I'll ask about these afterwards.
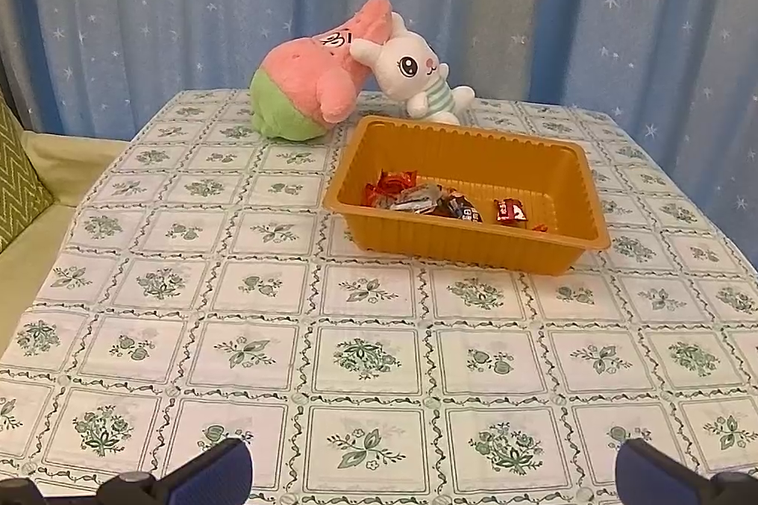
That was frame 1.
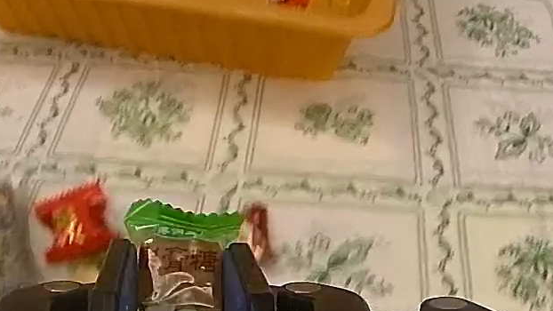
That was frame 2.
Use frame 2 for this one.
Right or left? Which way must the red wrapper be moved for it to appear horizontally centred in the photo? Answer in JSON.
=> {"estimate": "right"}
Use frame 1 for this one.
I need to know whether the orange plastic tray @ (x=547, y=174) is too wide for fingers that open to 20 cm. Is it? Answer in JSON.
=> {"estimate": true}
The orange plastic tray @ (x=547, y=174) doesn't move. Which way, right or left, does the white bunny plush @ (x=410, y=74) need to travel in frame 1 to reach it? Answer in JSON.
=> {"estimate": "right"}
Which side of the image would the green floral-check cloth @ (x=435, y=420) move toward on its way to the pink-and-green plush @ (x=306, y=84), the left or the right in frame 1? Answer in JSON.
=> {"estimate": "left"}
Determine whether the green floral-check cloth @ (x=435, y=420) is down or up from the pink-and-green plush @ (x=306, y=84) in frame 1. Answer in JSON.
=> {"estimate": "down"}
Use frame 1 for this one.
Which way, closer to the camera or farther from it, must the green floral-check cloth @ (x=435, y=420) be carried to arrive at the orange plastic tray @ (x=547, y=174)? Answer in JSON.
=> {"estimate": "farther"}
